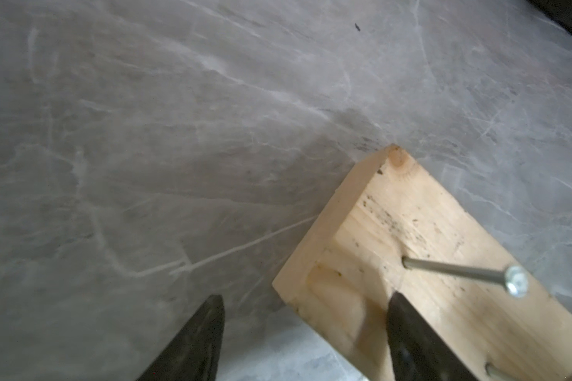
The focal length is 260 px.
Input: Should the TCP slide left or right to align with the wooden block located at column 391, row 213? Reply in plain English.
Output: Right, that's it.
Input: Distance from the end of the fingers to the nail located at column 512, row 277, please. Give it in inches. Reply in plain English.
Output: About 2.6 in straight-line.
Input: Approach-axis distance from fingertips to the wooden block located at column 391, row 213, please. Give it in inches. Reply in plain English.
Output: Close to 0.9 in.
